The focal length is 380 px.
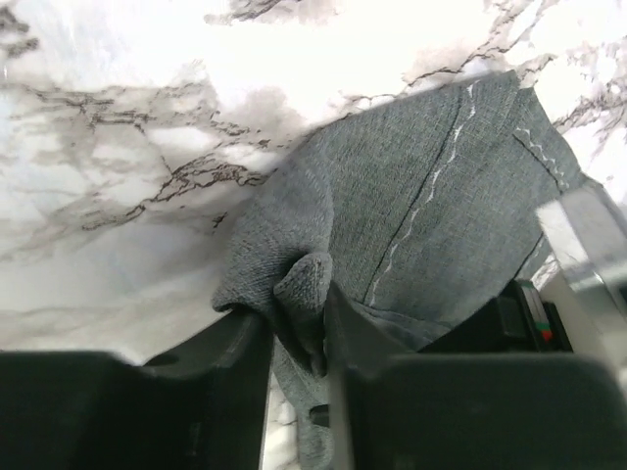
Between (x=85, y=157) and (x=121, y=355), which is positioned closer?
(x=85, y=157)

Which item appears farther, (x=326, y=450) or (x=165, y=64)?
(x=326, y=450)

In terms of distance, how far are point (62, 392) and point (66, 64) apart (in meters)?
0.12

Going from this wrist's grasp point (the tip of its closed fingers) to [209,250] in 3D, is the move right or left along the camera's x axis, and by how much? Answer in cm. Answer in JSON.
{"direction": "left", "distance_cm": 3.8}

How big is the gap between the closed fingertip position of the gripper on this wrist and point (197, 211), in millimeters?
50

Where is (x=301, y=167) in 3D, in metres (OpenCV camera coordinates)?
(-0.006, -0.029, 0.158)

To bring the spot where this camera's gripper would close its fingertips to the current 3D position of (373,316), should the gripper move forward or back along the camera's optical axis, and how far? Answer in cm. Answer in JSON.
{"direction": "forward", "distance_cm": 8.2}

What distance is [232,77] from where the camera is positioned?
0.14m

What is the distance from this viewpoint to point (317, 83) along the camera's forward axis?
158 mm

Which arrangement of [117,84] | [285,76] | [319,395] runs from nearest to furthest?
[117,84] < [285,76] < [319,395]

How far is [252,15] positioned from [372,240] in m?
0.12

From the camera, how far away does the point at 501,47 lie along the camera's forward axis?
21.0 centimetres

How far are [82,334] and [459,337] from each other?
16.3 centimetres

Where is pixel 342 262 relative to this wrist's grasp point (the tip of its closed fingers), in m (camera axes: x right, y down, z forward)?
(0.020, -0.007, 0.052)

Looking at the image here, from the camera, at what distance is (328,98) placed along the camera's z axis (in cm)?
16.4

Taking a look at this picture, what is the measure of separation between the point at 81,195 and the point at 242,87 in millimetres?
68

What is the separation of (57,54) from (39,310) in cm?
8.5

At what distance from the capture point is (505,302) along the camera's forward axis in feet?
0.56

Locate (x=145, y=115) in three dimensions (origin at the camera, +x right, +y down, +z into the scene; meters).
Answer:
(-0.057, -0.042, 0.128)

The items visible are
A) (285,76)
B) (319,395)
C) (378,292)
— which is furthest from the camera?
(378,292)

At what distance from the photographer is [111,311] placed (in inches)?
5.77

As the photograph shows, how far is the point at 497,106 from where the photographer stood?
21.8 cm

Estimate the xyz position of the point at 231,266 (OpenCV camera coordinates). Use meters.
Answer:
(-0.029, 0.009, 0.130)

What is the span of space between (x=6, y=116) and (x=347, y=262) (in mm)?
150

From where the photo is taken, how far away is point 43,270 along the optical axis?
12.9cm

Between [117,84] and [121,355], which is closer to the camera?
[117,84]

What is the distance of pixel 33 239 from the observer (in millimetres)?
124
